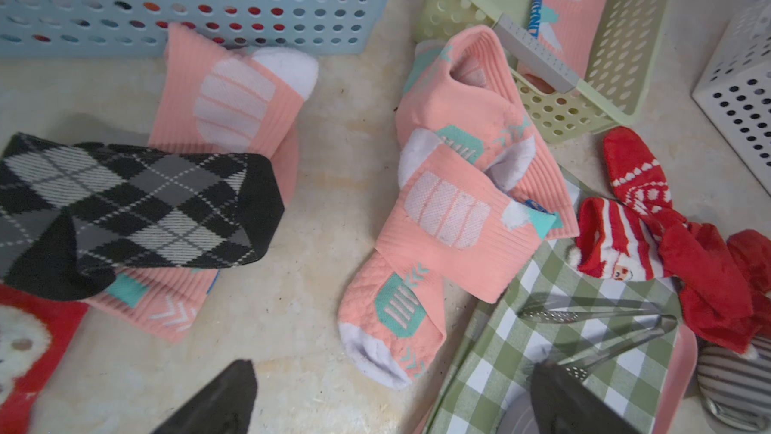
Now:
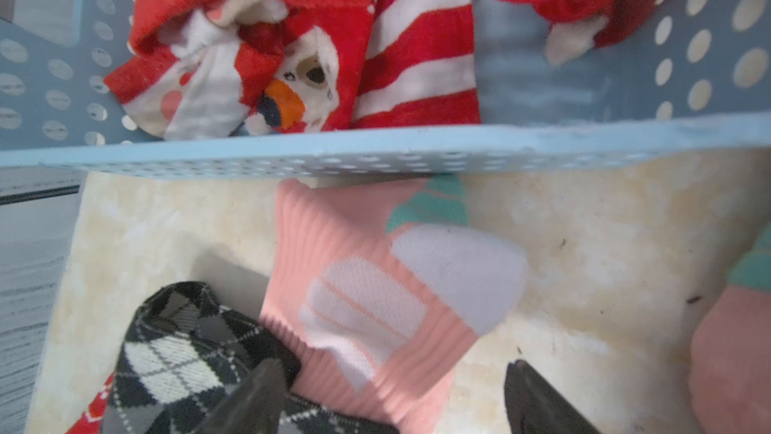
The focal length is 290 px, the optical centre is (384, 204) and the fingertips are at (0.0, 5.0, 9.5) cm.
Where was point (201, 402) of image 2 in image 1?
[106, 198]
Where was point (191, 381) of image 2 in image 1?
[91, 184]
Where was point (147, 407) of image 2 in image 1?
[41, 211]
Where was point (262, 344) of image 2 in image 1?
[157, 153]
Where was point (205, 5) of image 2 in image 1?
out of view
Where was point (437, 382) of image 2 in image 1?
[287, 132]
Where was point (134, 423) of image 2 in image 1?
[27, 225]
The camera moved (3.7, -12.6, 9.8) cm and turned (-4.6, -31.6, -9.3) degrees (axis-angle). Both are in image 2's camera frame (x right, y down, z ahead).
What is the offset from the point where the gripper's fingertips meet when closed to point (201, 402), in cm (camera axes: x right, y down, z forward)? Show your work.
Same point in image 1: (106, 198)
Lens distortion: small
Without the rotation = (106, 198) rotated by (4.6, 31.6, 9.3) degrees = (325, 156)
Disparity in y = 156 - 402 = -246 px
Pixels from centre = 156 - 204 = -48 px
Depth = (focal length × move down - pixels from centre × move ahead) / disparity = (290 × (-12.6) - (-48) × 9.8) / (-246) = (-3654 - (-470.4)) / (-246) = -3183.6 / (-246) = 12.9 cm
Right of the camera ≈ -8.2 cm
Down from the camera ≈ 8.2 cm
From the fingertips = (right, down, depth) - fingertips = (-8.2, 8.2, 12.9) - (0.0, 5.0, 9.5) = (-8.2, 3.2, 3.4) cm
Between the fingers? no
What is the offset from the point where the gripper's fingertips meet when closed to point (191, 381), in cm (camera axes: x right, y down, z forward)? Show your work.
Same point in image 1: (91, 184)
Lens distortion: small
Without the rotation = (91, 184) rotated by (4.6, 31.6, 9.3) degrees = (318, 145)
Disparity in y = 145 - 381 = -236 px
Pixels from centre = 145 - 204 = -59 px
Depth = (focal length × move down - pixels from centre × move ahead) / disparity = (290 × (-12.6) - (-59) × 9.8) / (-236) = (-3654 - (-578.2)) / (-236) = -3075.8 / (-236) = 13.0 cm
Right of the camera ≈ -8.7 cm
Down from the camera ≈ 7.4 cm
From the fingertips = (right, down, depth) - fingertips = (-8.7, 7.4, 13.0) - (0.0, 5.0, 9.5) = (-8.7, 2.4, 3.5) cm
Between the fingers? no
